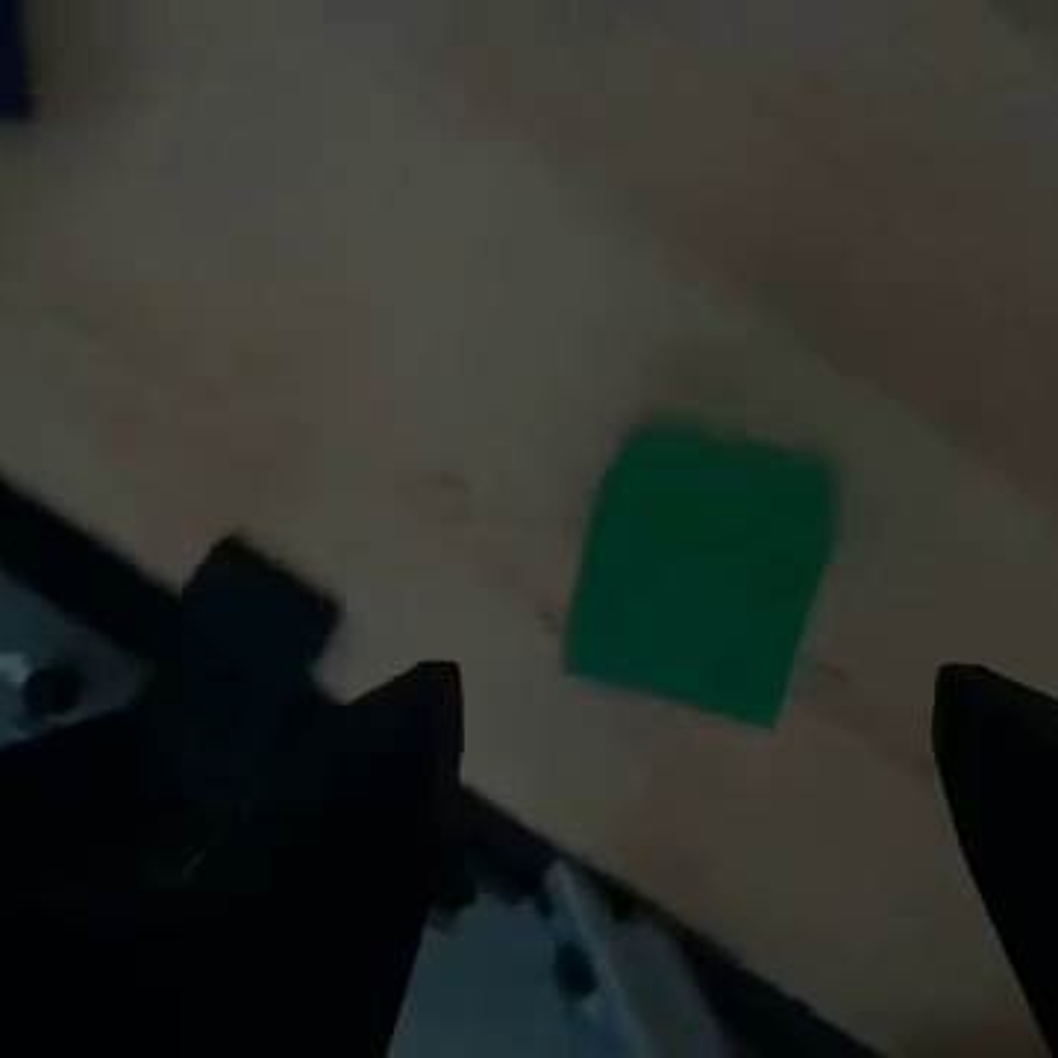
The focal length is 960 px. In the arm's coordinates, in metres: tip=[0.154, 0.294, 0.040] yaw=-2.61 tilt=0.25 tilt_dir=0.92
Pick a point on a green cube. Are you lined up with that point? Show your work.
Green cube: at (712, 515)
Where the gripper would land: (719, 650)
Offset right in the image ≈ -0.002 m
Offset up in the image ≈ 0.017 m
Image right, in the arm's axes = (cos(yaw), sin(yaw)) = (cos(-2.61), sin(-2.61)) = (-0.862, -0.507)
Image up, in the arm's axes = (-sin(yaw), cos(yaw)) = (0.507, -0.862)
Move = offset right × image right + offset up × image up = -0.002 × (-0.862, -0.507) + 0.017 × (0.507, -0.862) = (0.010, -0.014) m
Goal = tip + move = (0.154, 0.294) + (0.010, -0.014) = (0.164, 0.280) m
Length of the move = √(0.010² + (-0.014)²) = 0.017 m
Lined up (within 0.02 m)? 0.017 < 0.02, so yes
